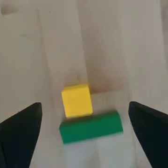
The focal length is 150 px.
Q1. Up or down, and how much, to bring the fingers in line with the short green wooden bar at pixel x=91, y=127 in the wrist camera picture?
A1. down 2.0 in

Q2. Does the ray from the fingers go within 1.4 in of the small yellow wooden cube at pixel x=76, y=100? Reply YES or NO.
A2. YES

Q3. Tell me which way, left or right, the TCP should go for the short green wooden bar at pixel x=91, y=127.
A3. right

